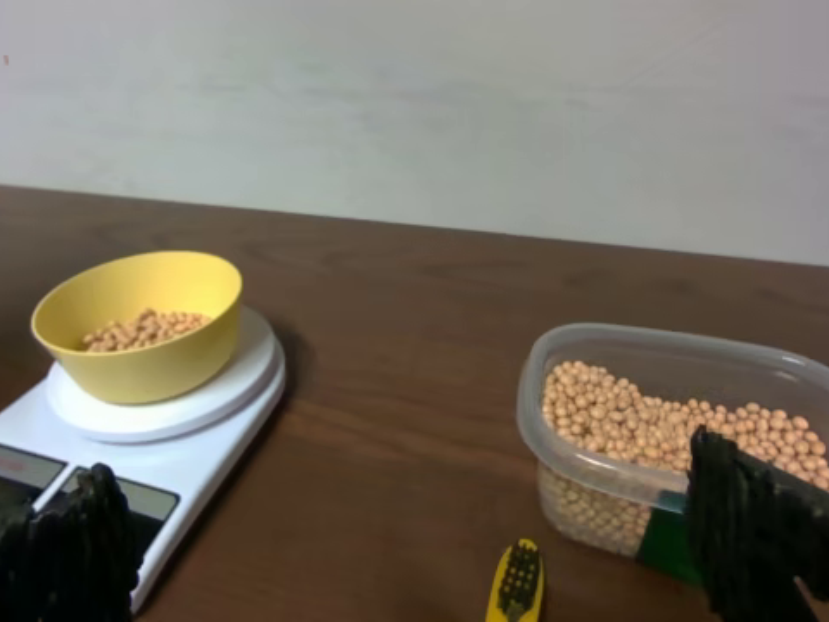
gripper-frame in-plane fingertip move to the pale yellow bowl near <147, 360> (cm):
12.9 left, then 7.6 down
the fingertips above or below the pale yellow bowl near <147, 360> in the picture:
below
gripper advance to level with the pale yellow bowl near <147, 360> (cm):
18.3
